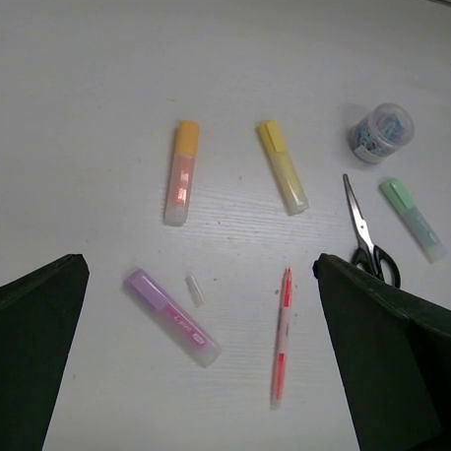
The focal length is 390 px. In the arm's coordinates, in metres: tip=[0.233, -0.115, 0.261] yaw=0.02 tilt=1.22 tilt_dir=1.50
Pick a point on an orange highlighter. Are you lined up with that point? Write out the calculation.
Orange highlighter: at (186, 145)
Where the gripper would land if it went straight down: (148, 314)
Offset right in the image ≈ 0.031 m
Offset up in the image ≈ 0.181 m
Image right, in the arm's axes = (cos(yaw), sin(yaw)) = (cos(0.02), sin(0.02)) = (1.000, 0.020)
Image up, in the arm's axes = (-sin(yaw), cos(yaw)) = (-0.020, 1.000)
Move = offset right * image right + offset up * image up = 0.031 * (1.000, 0.020) + 0.181 * (-0.020, 1.000) = (0.027, 0.182) m
Target = tip + move = (0.233, -0.115) + (0.027, 0.182) = (0.260, 0.067) m
Length of the move = sqrt(0.027^2 + 0.182^2) = 0.184 m
Lined up (within 0.02 m)? 0.184 >= 0.02, so no
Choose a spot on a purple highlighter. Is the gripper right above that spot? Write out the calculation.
Purple highlighter: at (201, 347)
Where the gripper would land if it went straight down: (148, 314)
Offset right in the image ≈ 0.051 m
Offset up in the image ≈ -0.030 m
Image right, in the arm's axes = (cos(yaw), sin(yaw)) = (cos(0.02), sin(0.02)) = (1.000, 0.020)
Image up, in the arm's axes = (-sin(yaw), cos(yaw)) = (-0.020, 1.000)
Move = offset right * image right + offset up * image up = 0.051 * (1.000, 0.020) + (-0.030) * (-0.020, 1.000) = (0.052, -0.029) m
Target = tip + move = (0.233, -0.115) + (0.052, -0.029) = (0.285, -0.144) m
Length of the move = sqrt(0.052^2 + (-0.029)^2) = 0.060 m
Lined up (within 0.02 m)? 0.060 >= 0.02, so no
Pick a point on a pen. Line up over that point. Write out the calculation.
Pen: at (287, 292)
Where the gripper would land if it went straight down: (148, 314)
Offset right in the image ≈ 0.149 m
Offset up in the image ≈ 0.026 m
Image right, in the arm's axes = (cos(yaw), sin(yaw)) = (cos(0.02), sin(0.02)) = (1.000, 0.020)
Image up, in the arm's axes = (-sin(yaw), cos(yaw)) = (-0.020, 1.000)
Move = offset right * image right + offset up * image up = 0.149 * (1.000, 0.020) + 0.026 * (-0.020, 1.000) = (0.148, 0.029) m
Target = tip + move = (0.233, -0.115) + (0.148, 0.029) = (0.381, -0.086) m
Length of the move = sqrt(0.148^2 + 0.029^2) = 0.151 m
Lined up before moving (within 0.02 m)? 0.151 >= 0.02, so no
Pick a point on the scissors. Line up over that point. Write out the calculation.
Scissors: at (369, 256)
Where the gripper would land if it went straight down: (148, 314)
Offset right in the image ≈ 0.255 m
Offset up in the image ≈ 0.071 m
Image right, in the arm's axes = (cos(yaw), sin(yaw)) = (cos(0.02), sin(0.02)) = (1.000, 0.020)
Image up, in the arm's axes = (-sin(yaw), cos(yaw)) = (-0.020, 1.000)
Move = offset right * image right + offset up * image up = 0.255 * (1.000, 0.020) + 0.071 * (-0.020, 1.000) = (0.254, 0.076) m
Target = tip + move = (0.233, -0.115) + (0.254, 0.076) = (0.487, -0.039) m
Length of the move = sqrt(0.254^2 + 0.076^2) = 0.265 m
Lined up before moving (within 0.02 m)? 0.265 >= 0.02, so no
